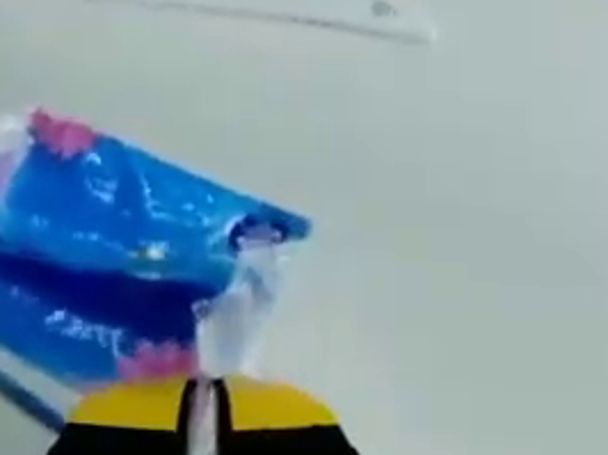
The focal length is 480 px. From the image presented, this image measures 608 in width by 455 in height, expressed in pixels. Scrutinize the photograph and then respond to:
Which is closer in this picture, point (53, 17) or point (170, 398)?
point (170, 398)

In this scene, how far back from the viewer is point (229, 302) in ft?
0.49

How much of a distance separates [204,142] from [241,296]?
0.10m

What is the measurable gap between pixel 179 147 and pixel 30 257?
0.305 ft

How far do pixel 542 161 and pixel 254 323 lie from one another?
0.516 feet

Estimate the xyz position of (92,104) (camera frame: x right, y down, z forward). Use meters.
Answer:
(-0.116, -0.068, 0.245)

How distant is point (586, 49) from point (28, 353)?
0.37m

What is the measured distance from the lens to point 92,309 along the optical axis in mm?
148

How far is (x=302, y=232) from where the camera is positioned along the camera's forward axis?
0.616 ft

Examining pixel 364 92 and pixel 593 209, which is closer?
pixel 593 209

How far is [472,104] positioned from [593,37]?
6.41 inches

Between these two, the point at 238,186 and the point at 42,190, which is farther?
the point at 238,186

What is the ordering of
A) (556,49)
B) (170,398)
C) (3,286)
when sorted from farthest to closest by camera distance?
(556,49) > (3,286) > (170,398)

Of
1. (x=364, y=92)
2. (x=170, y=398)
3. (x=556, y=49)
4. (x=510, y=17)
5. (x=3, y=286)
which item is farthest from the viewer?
(x=510, y=17)

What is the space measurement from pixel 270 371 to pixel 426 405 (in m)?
0.05

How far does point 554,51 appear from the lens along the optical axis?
0.929 feet

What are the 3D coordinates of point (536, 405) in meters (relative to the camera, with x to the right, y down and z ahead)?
(0.080, 0.060, 0.142)

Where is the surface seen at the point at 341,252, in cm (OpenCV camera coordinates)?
(1.4, 1.0, 18.3)

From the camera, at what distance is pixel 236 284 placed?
0.15 m

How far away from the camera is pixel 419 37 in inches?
11.34

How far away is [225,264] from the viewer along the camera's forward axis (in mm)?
157

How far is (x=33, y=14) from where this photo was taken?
1.098 feet

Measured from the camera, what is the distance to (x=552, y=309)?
0.542ft
